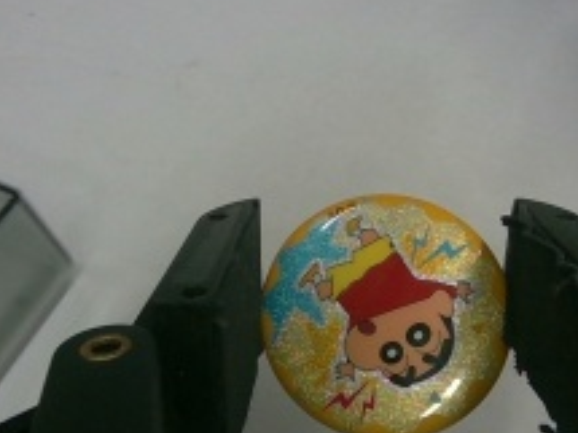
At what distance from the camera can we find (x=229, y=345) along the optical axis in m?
0.075

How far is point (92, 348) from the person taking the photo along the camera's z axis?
69 millimetres

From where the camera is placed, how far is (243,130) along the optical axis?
19.8cm

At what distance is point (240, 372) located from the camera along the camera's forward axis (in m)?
0.080

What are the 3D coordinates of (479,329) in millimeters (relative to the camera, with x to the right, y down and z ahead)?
(29, 17, 86)

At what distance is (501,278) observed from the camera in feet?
0.297

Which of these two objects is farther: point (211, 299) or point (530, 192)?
point (530, 192)

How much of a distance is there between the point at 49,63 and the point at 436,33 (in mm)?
144

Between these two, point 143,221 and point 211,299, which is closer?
point 211,299

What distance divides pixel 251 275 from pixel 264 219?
9.0 centimetres

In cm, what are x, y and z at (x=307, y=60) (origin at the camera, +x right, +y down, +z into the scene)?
(0.7, -5.7, 21.3)

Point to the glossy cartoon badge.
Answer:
[383,316]

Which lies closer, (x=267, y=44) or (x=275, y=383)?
(x=275, y=383)

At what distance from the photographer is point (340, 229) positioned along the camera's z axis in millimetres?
95

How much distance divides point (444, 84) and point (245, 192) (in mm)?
80

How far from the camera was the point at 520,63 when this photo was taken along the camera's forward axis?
204mm

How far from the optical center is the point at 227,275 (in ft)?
0.255

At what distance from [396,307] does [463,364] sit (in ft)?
0.042
